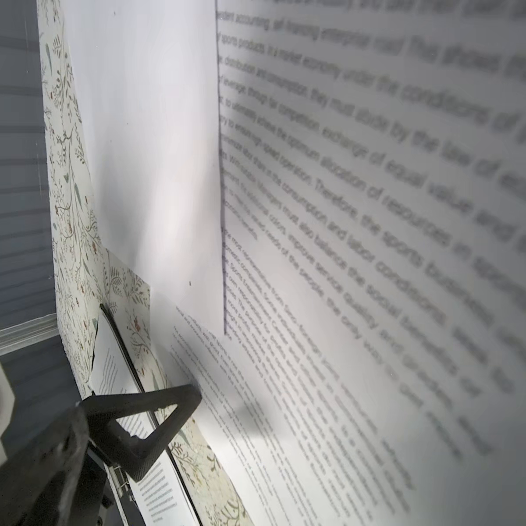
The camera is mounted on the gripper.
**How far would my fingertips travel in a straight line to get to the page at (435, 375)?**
61 millimeters.

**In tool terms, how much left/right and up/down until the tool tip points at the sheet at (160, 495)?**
83 millimeters to the left; 295 millimeters down.

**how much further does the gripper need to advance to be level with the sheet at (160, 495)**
126 millimeters.

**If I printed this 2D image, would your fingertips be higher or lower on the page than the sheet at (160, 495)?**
Higher.

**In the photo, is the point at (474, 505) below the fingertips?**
Yes.

